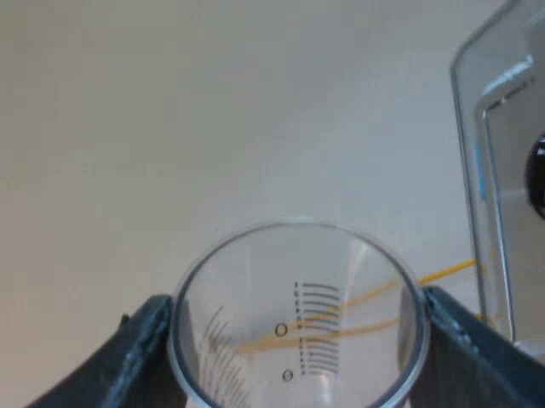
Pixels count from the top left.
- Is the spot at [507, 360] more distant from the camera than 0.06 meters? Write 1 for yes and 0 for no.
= 1
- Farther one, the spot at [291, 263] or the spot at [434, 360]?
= spot at [291, 263]
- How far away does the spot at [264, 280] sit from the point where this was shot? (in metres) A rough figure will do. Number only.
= 0.14
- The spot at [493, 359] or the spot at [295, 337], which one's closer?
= spot at [493, 359]
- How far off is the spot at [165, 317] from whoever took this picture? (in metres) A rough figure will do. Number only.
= 0.10
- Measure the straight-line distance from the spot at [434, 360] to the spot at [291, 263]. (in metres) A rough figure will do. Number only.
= 0.05
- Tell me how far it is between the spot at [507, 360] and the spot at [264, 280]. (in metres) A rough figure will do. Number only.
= 0.07
